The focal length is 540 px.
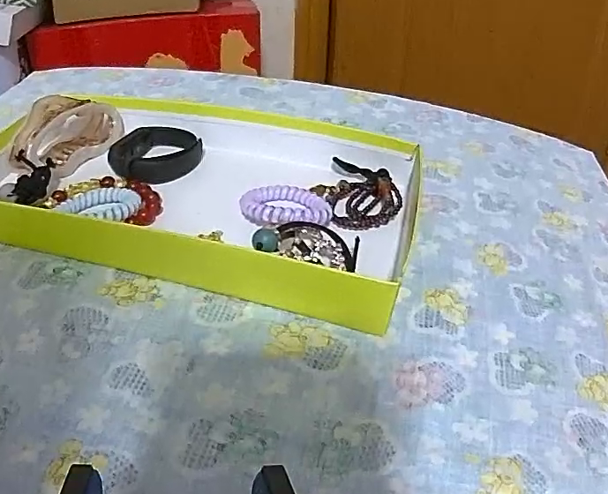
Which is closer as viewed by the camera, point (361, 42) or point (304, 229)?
point (304, 229)

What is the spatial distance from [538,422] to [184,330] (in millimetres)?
171

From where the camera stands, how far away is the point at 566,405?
0.767ft

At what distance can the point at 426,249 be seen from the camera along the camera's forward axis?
0.32 meters

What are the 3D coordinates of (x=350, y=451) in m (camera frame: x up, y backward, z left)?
(-0.078, -0.202, -0.021)

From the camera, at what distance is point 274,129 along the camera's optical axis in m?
0.37

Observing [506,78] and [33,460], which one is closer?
[33,460]

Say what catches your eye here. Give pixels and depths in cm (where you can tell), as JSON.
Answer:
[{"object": "black wristband", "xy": [156, 153]}, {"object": "floral-clothed table", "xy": [355, 387], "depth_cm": 22.9}, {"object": "light blue coil tie", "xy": [101, 204]}, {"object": "yellow-green tray", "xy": [178, 255], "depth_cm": 25.6}, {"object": "lilac coil tie", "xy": [281, 211]}]

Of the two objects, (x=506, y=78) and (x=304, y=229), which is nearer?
(x=304, y=229)

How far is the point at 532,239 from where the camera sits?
0.34m

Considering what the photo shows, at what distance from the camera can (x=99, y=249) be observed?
0.27 metres

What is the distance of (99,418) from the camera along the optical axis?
199mm

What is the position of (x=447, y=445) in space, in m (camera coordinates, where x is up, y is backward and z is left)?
(-0.078, -0.209, -0.062)

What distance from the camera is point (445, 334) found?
0.857 ft

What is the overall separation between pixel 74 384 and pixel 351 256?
146 mm

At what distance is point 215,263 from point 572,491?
193mm

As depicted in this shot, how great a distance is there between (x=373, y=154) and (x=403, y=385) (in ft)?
0.58

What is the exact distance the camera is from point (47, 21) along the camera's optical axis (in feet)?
2.66
